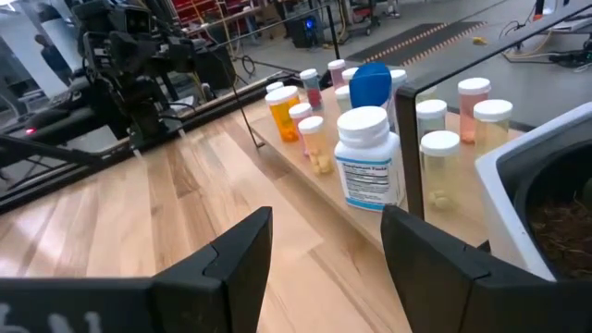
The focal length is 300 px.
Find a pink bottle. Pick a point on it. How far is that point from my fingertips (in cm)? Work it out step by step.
Where the fingertips would meet: pixel (328, 219), depth ~ 10.9 cm
Pink bottle: pixel (474, 87), depth ~ 27.4 cm
Forward = object depth - fingertip depth = 27.4 - 10.9 = 16.5 cm
Right of the fingertips ~ 15.1 cm
Down from the fingertips ~ -9.3 cm
Distance = sqrt(forward**2 + right**2 + down**2) = sqrt(16.5**2 + 15.1**2 + (-9.3)**2) = 24.2 cm
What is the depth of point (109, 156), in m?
0.669
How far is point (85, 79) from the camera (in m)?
0.967
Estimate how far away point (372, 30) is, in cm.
515.8
